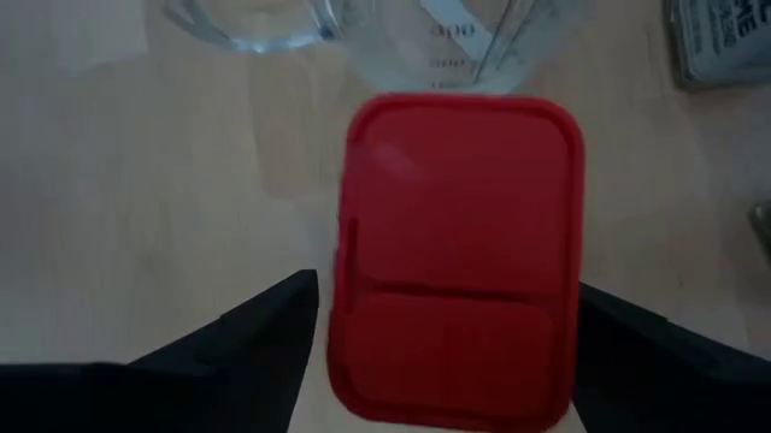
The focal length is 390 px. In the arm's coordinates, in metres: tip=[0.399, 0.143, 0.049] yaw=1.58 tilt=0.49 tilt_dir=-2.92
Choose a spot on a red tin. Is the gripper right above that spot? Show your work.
Red tin: at (458, 260)
Going straight down, the gripper lands at: (427, 285)
Gap right in the image: about 0.007 m
Gap up in the image: about 0.006 m
Image right, in the arm's axes = (cos(yaw), sin(yaw)) = (cos(1.58), sin(1.58)) = (-0.009, 1.000)
Image up, in the arm's axes = (-sin(yaw), cos(yaw)) = (-1.000, -0.009)
Move = gap right * image right + gap up * image up = 0.007 * (-0.009, 1.000) + 0.006 * (-1.000, -0.009) = (-0.006, 0.007) m
Goal = tip + move = (0.399, 0.143) + (-0.006, 0.007) = (0.393, 0.150) m
Length of the move = sqrt((-0.006)^2 + 0.007^2) = 0.009 m
Lined up (within 0.02 m)? 0.009 < 0.02, so yes
